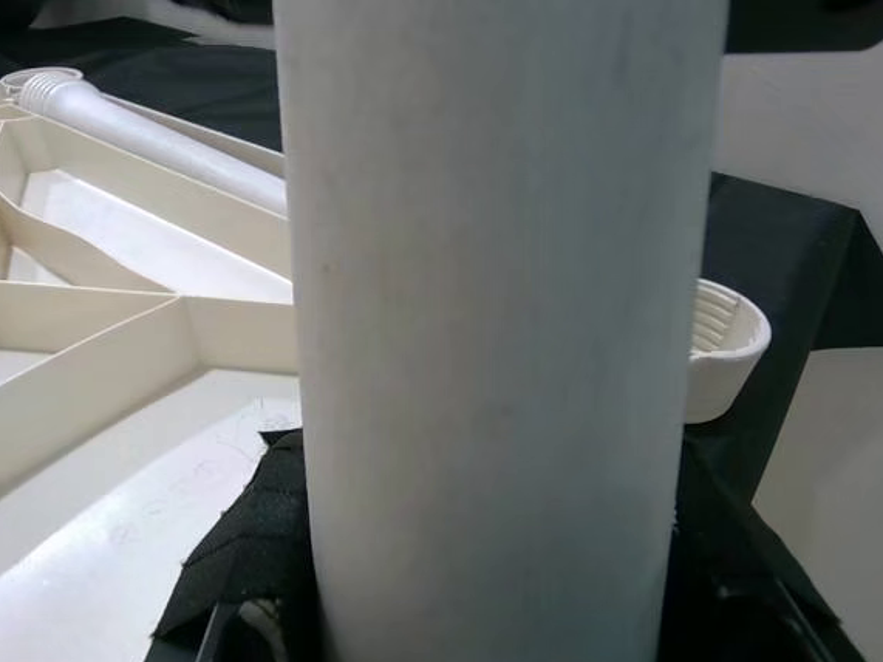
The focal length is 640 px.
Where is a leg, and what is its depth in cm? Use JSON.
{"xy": [490, 385], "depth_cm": 5.3}
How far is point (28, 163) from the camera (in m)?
0.39
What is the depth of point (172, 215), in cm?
34.0
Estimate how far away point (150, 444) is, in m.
0.22
